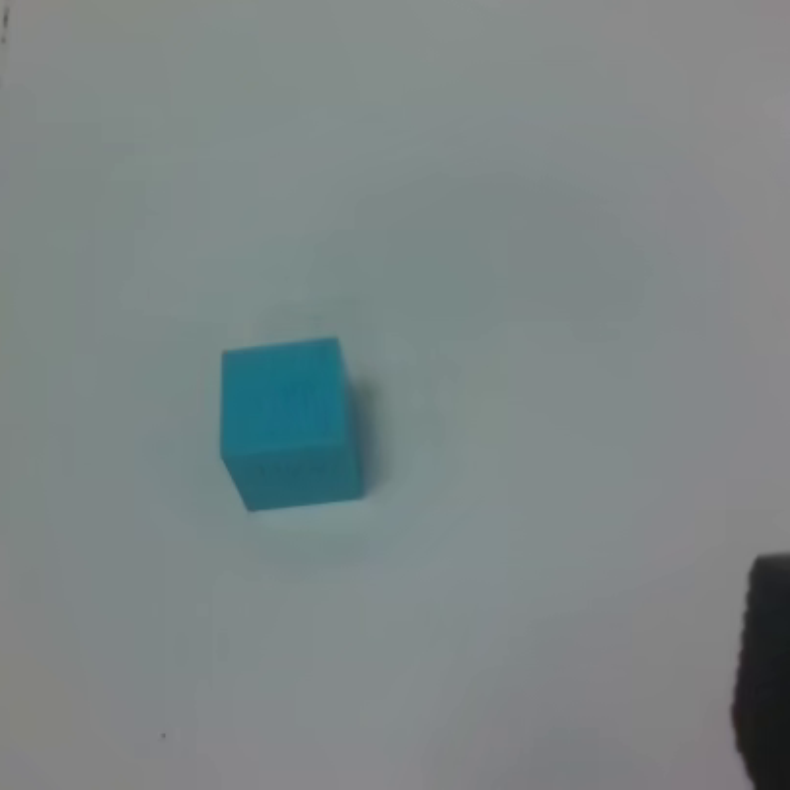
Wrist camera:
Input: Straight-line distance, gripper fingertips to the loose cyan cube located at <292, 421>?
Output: 25.2 cm
